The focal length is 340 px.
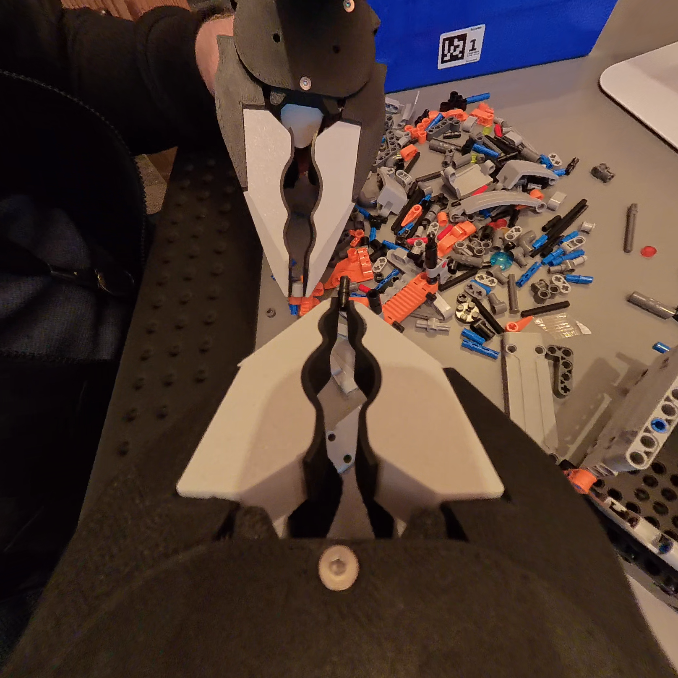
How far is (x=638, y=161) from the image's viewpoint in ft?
0.874

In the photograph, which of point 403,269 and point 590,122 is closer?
point 403,269

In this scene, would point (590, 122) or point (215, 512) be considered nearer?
point (215, 512)

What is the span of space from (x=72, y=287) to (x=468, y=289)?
296 millimetres

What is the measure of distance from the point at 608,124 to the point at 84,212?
46.6 cm

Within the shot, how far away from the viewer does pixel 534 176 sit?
27.2 cm

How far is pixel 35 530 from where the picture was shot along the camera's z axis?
0.789ft

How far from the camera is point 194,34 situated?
0.908 feet

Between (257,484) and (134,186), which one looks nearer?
(257,484)

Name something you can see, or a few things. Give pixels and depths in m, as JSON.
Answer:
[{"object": "blue bin", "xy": [498, 1], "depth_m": 0.285}, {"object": "short black pin", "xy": [343, 287], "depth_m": 0.149}]

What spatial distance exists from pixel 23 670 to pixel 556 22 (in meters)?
0.482

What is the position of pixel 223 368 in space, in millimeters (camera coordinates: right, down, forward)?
(-77, 20, 229)

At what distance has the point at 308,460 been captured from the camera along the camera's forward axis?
7.0 centimetres

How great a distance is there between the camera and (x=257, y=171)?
186 mm

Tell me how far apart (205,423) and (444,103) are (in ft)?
1.229

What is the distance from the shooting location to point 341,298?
0.144 m

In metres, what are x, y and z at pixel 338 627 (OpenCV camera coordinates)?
(0.000, 0.037, 0.044)

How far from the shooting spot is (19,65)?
27.7 centimetres
